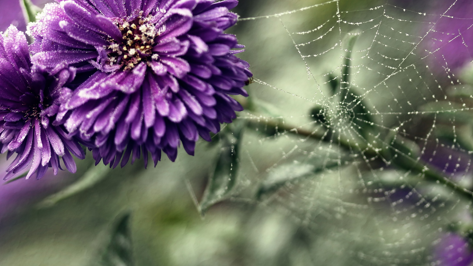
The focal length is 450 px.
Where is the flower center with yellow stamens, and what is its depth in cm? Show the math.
Location: (134, 42)
Opposite edges: (118, 64), (152, 16)
Apparent span = sqrt((152 - 118)**2 + (64 - 16)**2) = 59 px
Physical span ~ 1.0 cm
Distance = focal length * physical span / apparent span = 450 * 1.0 / 59 = 7.6 cm
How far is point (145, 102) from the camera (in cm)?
7.2
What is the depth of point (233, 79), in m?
0.075
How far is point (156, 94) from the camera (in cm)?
7.2
